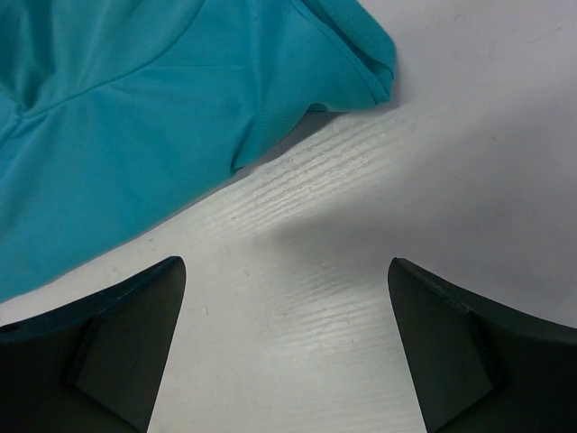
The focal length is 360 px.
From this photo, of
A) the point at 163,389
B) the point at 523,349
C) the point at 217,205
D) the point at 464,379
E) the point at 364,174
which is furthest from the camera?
the point at 163,389

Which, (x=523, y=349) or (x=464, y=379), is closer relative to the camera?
(x=523, y=349)

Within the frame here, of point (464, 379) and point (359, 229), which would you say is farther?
point (359, 229)

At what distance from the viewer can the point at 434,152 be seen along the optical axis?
0.16m

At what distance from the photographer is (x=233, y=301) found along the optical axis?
0.21 m

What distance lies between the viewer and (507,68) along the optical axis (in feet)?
0.49

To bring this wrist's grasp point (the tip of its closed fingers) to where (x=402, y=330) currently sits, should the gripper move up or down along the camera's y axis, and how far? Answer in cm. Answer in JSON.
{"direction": "down", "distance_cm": 2.3}

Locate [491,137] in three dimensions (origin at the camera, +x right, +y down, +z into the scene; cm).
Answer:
(9.0, -3.4, 15.5)

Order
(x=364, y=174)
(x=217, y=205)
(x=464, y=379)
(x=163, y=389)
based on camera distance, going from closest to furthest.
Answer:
(x=464, y=379), (x=364, y=174), (x=217, y=205), (x=163, y=389)

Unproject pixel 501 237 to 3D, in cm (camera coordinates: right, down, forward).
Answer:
(9.7, 1.0, 15.9)

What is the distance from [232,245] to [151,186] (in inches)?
2.35

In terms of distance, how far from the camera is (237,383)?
217mm

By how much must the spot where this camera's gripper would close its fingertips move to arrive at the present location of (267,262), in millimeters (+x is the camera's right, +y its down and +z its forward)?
(-8, 7, 49)

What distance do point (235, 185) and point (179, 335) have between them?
0.10m

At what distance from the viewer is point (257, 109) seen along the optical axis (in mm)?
169

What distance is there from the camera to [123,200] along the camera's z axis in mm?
217

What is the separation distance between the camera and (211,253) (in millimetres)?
209

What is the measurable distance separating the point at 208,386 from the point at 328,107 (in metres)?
0.18

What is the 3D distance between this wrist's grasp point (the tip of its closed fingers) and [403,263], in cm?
5.0

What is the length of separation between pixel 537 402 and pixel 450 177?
119mm

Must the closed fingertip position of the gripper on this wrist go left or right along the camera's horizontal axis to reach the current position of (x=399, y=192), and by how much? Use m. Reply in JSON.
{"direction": "right", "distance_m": 0.057}

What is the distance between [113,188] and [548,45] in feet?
0.77

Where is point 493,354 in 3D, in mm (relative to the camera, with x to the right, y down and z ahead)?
(42, 28, 71)

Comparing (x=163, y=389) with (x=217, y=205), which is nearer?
(x=217, y=205)

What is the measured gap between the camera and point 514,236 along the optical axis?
158mm

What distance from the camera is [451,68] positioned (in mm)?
156

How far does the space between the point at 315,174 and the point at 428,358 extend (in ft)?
0.34
